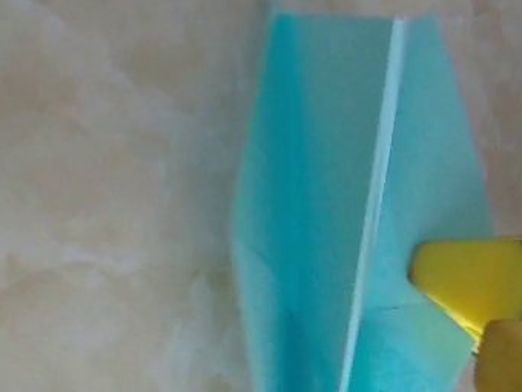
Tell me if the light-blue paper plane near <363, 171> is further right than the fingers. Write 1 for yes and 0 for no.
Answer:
1
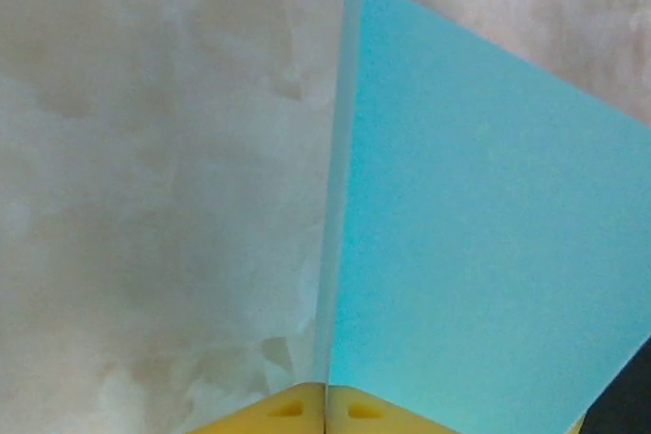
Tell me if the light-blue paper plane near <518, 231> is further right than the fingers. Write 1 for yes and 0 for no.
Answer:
1
